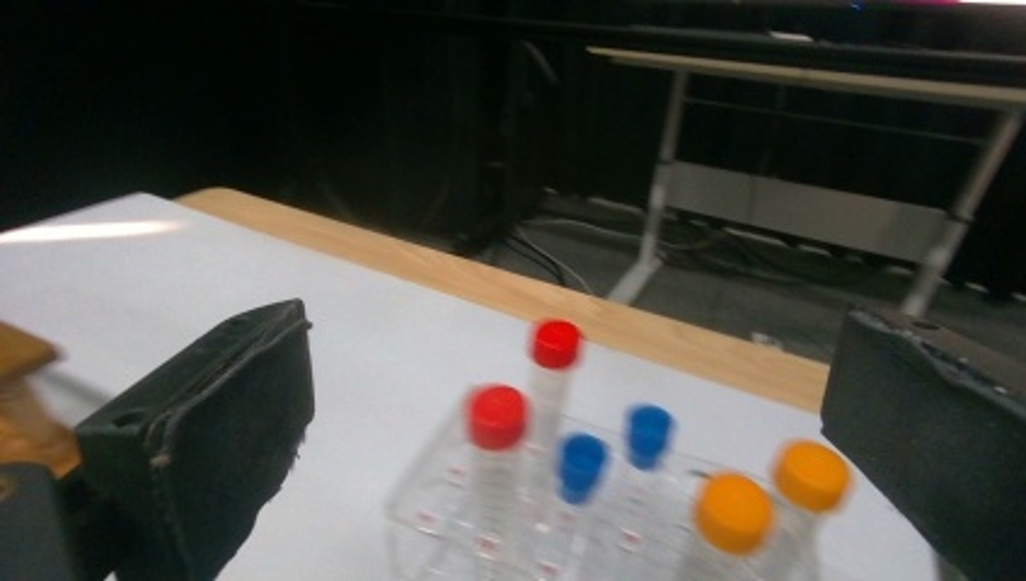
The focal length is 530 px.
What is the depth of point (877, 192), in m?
1.720
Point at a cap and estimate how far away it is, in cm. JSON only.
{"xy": [736, 509], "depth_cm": 14.8}
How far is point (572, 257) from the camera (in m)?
1.900
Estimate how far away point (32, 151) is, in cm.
107.1
